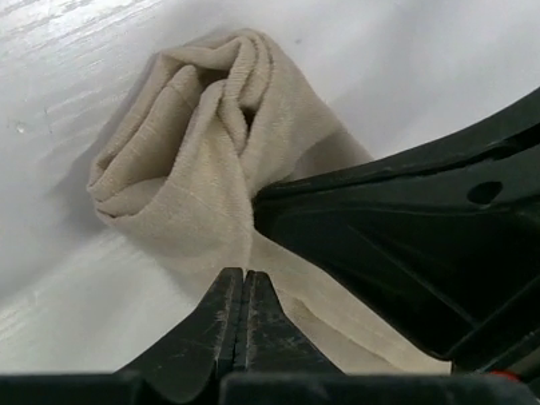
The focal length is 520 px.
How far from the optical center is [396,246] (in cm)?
16.1

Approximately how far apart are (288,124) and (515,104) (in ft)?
0.230

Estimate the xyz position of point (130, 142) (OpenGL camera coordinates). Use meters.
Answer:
(-0.043, 0.019, -0.162)

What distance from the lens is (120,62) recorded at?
17.0cm

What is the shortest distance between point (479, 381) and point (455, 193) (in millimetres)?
113

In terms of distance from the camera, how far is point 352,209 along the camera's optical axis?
0.158 metres

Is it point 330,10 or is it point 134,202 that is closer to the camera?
point 134,202

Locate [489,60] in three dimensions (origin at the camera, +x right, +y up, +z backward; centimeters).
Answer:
(11.9, 7.7, -28.6)

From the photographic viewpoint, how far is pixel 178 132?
168 millimetres

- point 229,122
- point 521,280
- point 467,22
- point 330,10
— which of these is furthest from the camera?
point 467,22

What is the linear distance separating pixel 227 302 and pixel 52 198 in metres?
0.084

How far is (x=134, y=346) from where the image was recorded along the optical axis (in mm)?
193

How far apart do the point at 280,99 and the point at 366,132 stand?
80 millimetres

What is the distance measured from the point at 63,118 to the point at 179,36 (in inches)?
1.91

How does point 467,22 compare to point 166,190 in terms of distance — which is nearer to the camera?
point 166,190

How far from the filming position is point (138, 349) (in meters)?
0.194

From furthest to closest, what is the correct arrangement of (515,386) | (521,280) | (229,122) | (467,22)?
(467,22) → (229,122) → (521,280) → (515,386)

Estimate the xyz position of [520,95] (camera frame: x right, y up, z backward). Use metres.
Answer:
(0.148, 0.063, -0.310)

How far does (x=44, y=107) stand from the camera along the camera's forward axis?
159mm

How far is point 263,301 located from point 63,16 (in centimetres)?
10.8

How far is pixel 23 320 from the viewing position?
16.7 centimetres

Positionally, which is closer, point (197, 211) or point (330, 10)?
point (197, 211)

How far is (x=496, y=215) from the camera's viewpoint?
132 millimetres
